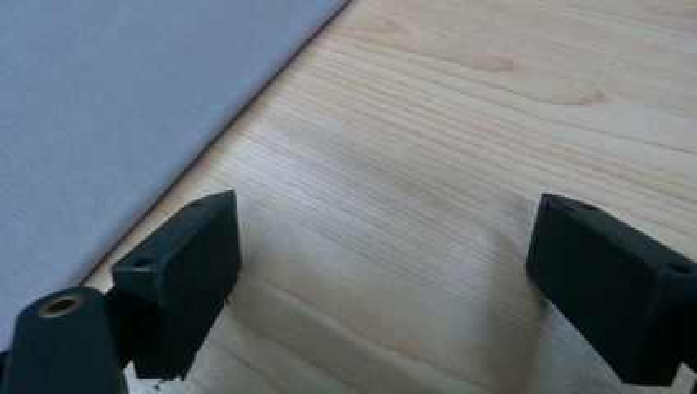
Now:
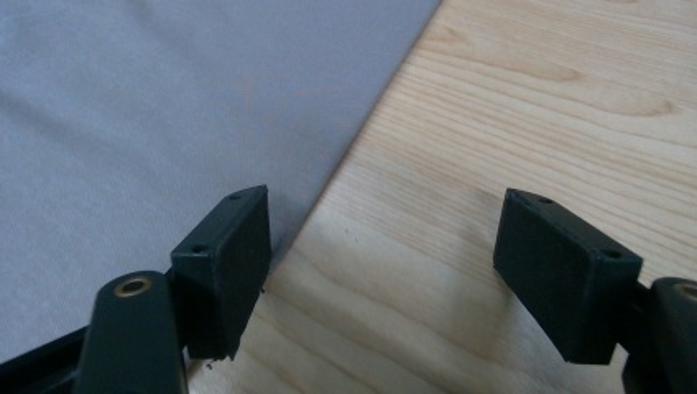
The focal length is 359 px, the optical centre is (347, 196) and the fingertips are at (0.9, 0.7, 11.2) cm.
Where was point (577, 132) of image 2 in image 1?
[506, 121]
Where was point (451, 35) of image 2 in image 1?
[388, 25]
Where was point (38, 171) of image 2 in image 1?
out of view
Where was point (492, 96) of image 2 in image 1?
[423, 85]
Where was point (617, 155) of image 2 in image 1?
[542, 143]
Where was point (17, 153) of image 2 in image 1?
out of view
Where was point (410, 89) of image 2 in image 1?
[340, 78]
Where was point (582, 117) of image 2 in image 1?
[512, 106]
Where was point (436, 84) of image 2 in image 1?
[367, 74]
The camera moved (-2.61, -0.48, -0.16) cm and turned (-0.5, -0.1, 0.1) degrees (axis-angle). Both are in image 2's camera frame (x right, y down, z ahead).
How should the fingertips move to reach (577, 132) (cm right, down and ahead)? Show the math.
In image 1: (506, 121)
Lens distortion: small
With the camera's turn undone = (506, 121) rotated by (0.5, 0.1, -0.1) degrees = (507, 117)
Shift in x = 507 − 577 = -70 px
Pixels from centre = 507 − 347 = 160 px
Depth = (focal length × move right − pixels from centre × move ahead) / shift = (359 × (-2.61) − 160 × (-0.16)) / (-70) = (-936.99 − (-25.6)) / (-70) = -911.39 / (-70) = 13.0 cm
Right of the camera = (x − centre x) × depth / focal length = (577 − 347) × 13.0 / 359 = 8.3 cm
Down from the camera = (y − centre y) × depth / focal length = (132 − 196) × 13.0 / 359 = -2.3 cm
From the fingertips = (right, down, depth) − fingertips = (8.3, -2.3, 13.0) − (0.9, 0.7, 11.2) = (7.4, -3.0, 1.8) cm
If I closed now, would that point be between the fingertips? no
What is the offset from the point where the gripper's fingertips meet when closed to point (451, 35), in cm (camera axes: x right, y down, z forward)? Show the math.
In image 1: (388, 25)
Lens distortion: small
With the camera's turn undone = (388, 25) rotated by (0.5, 0.1, -0.1) degrees = (389, 21)
Shift in x = 389 − 451 = -62 px
Pixels from centre = 389 − 347 = 42 px
Depth = (focal length × move right − pixels from centre × move ahead) / shift = (359 × (-2.61) − 42 × (-0.16)) / (-62) = (-936.99 − (-6.72)) / (-62) = -930.27 / (-62) = 15.0 cm
Right of the camera = (x − centre x) × depth / focal length = (451 − 347) × 15.0 / 359 = 4.3 cm
Down from the camera = (y − centre y) × depth / focal length = (35 − 196) × 15.0 / 359 = -6.7 cm
From the fingertips = (right, down, depth) − fingertips = (4.3, -6.7, 15.0) − (0.9, 0.7, 11.2) = (3.4, -7.4, 3.8) cm
If I closed now, would that point be between the fingertips? no
